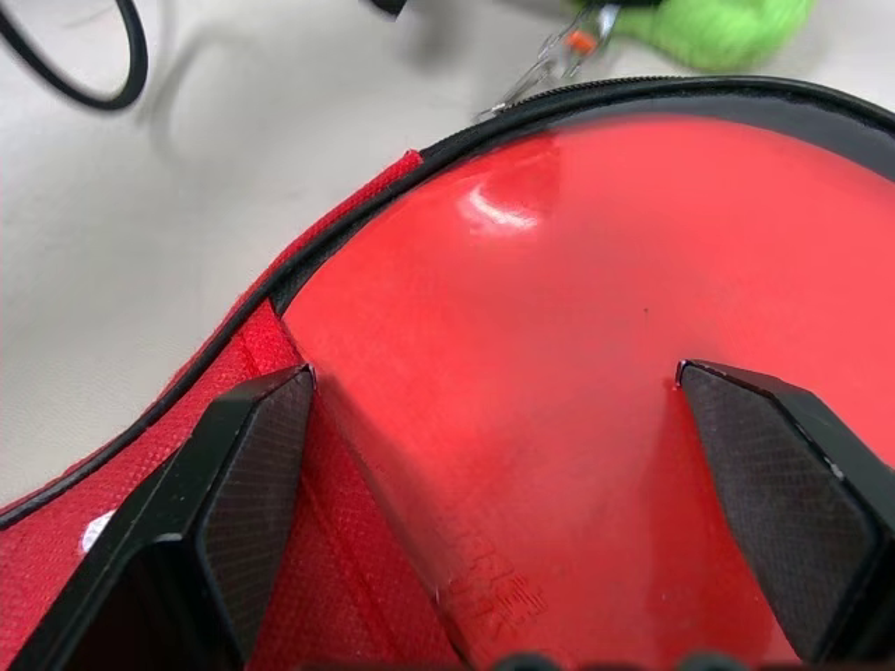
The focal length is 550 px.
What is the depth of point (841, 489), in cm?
6.3
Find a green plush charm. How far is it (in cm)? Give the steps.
Pixel: (716, 35)
Opposite edges: (628, 35), (792, 35)
Apparent size = 792 - 628 = 164 px
Real size: about 4.3 cm
Distance = focal length * real size / apparent size = 550 * 4.3 / 164 = 14.4 cm
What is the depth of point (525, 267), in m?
0.115
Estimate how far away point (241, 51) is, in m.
0.162
